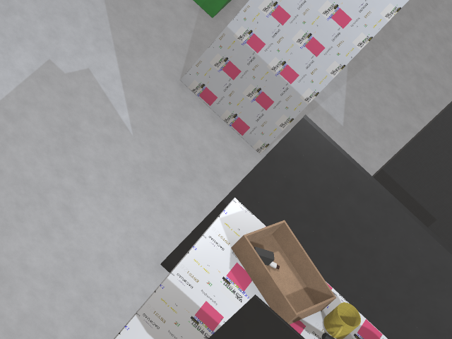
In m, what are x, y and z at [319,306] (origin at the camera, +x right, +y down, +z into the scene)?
(0.292, 0.428, 5.047)

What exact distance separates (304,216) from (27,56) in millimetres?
1344

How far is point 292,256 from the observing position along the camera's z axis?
5.163 metres

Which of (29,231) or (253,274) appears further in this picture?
(29,231)

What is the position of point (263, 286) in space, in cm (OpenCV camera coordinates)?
(11.7, 36.1, 500.5)

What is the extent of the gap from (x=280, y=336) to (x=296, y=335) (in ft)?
0.161

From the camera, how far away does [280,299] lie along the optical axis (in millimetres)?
4970

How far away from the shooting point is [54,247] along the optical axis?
18.613 ft

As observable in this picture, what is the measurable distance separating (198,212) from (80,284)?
2.336 feet

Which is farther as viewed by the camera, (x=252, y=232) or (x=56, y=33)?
(x=56, y=33)

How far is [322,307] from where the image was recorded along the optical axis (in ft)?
16.698

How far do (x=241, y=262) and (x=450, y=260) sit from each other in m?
0.747

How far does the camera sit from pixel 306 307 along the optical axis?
5092 mm

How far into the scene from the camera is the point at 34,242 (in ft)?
18.486

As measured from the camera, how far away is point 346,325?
16.526ft

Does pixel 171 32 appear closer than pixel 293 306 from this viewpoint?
No

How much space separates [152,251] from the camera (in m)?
5.923
